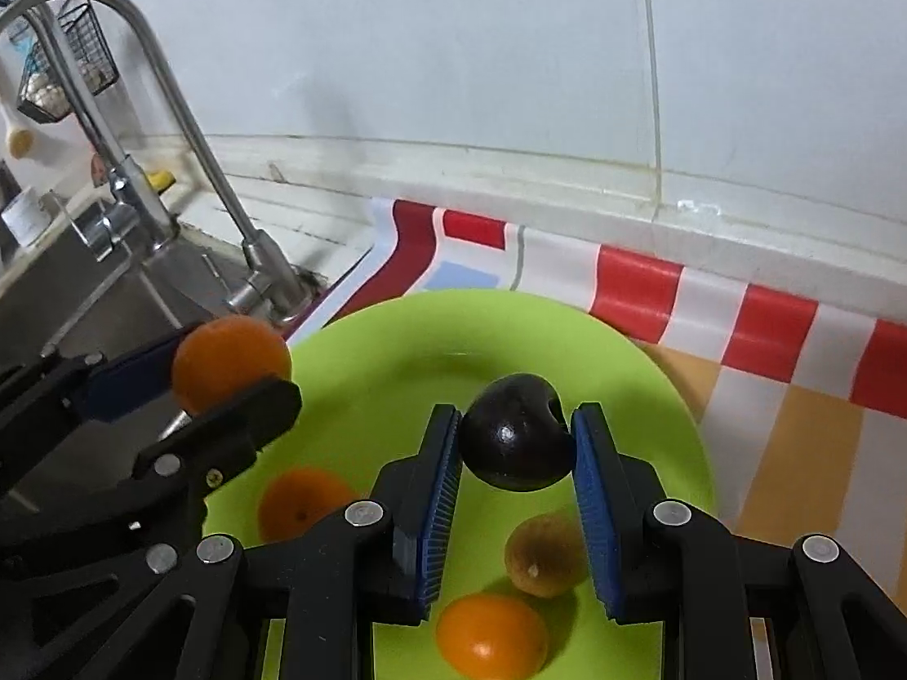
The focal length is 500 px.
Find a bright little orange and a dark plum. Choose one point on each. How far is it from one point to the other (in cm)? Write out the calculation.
Bright little orange: at (491, 638), depth ≈ 12.0 cm
Dark plum: at (519, 442), depth ≈ 10.3 cm
Difference across the image ≈ 7.0 cm
Depth difference = 12.0 − 10.3 = 1.7 cm
Distance = √(difference across the image² + depth difference²) = √(7.0² + 1.7²) = 7.2 cm
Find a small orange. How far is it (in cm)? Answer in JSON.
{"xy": [303, 504], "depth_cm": 15.5}
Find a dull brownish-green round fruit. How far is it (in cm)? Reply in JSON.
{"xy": [544, 555], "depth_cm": 14.0}
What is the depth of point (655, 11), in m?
0.169
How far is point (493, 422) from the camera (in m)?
0.106
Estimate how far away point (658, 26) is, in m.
0.172
